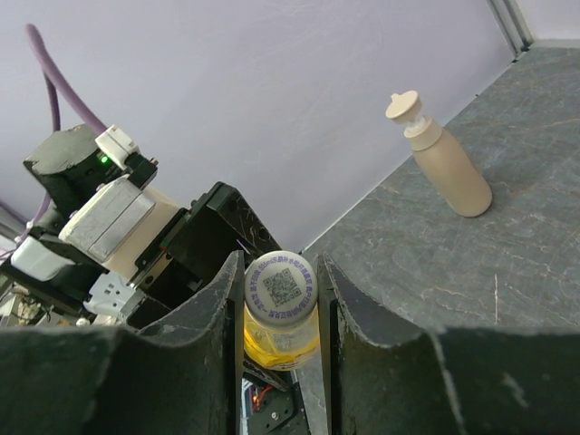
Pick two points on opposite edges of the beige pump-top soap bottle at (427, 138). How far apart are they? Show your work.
Physical size ~ 21.4 cm
Edge pixels: (395, 94), (481, 213)
Size in pixels = sqrt((481 - 395)**2 + (213 - 94)**2) = 147 px
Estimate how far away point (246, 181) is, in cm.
78.7
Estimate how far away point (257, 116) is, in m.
0.727
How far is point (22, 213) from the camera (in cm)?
73.7
